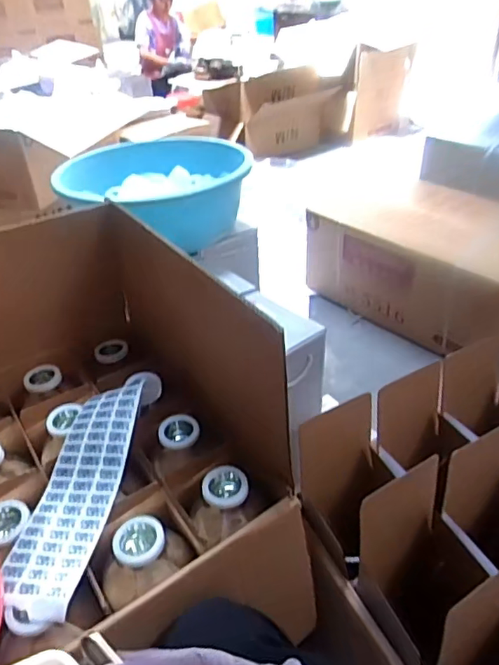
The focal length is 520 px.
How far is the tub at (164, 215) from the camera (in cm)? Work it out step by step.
Edge pixels: (56, 168), (234, 227)
Real size ~ 36.9 cm
Size in the image = sqrt((234 - 56)**2 + (227 - 168)**2) = 188 px
Depth = focal length * real size / size in the image = 520 * 36.9 / 188 = 102.1 cm
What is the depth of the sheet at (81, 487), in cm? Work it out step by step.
Edge pixels: (139, 380), (33, 622)
Real size ~ 33.1 cm
Size in the image = sqrt((139 - 33)**2 + (622 - 380)**2) = 264 px
Depth = focal length * real size / size in the image = 520 * 33.1 / 264 = 65.2 cm
